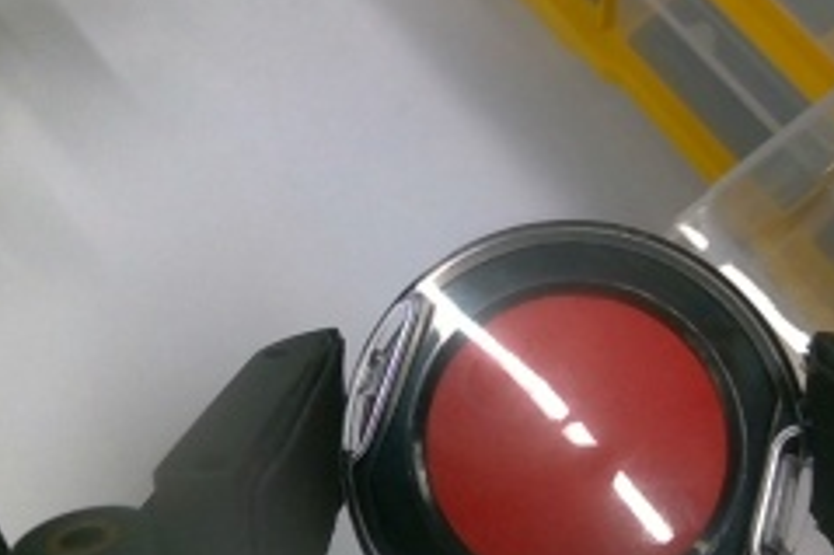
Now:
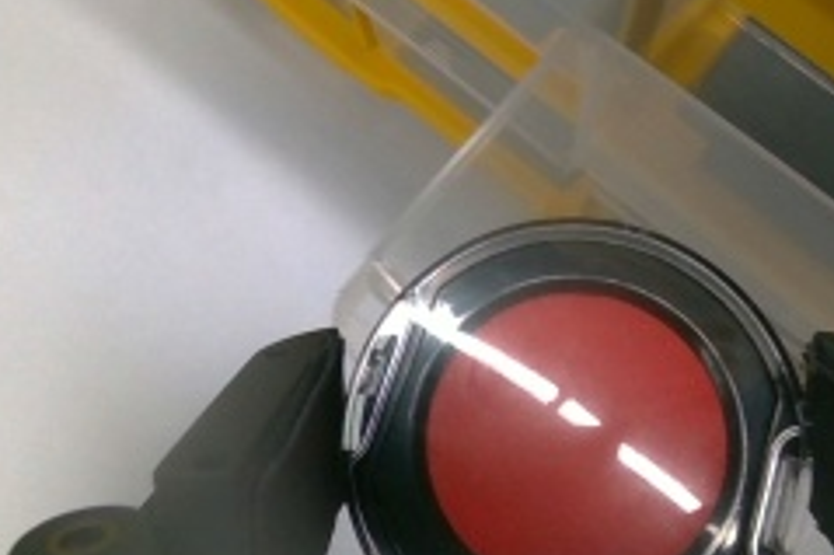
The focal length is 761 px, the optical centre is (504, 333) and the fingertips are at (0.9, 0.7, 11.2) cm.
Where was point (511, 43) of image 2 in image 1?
[793, 32]
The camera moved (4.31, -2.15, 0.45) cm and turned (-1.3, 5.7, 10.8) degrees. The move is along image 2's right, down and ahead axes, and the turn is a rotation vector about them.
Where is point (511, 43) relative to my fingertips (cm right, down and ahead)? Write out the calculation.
Same point in image 1: (793, 32)
Lens distortion: small
With the camera's turn undone = (793, 32) rotated by (1.3, -5.7, -10.8) degrees = (651, -20)
Disparity in x = 651 − 511 = 140 px
Pixels from centre = 651 − 504 = 147 px
Depth = (focal length × move right − pixels from centre × move ahead) / disparity = (761 × 4.31 − 147 × 0.45) / 140 = (3279.91 − 66.15) / 140 = 3213.76 / 140 = 23.0 cm
Right of the camera = (x − centre x) × depth / focal length = (511 − 504) × 23.0 / 761 = 0.2 cm
Down from the camera = (y − centre y) × depth / focal length = (43 − 333) × 23.0 / 761 = -8.8 cm
Offset = (right, down, depth) − fingertips = (0.2, -8.8, 23.0) − (0.9, 0.7, 11.2) = (-0.7, -9.5, 11.8) cm
If I closed now, would that point be between the fingertips? no
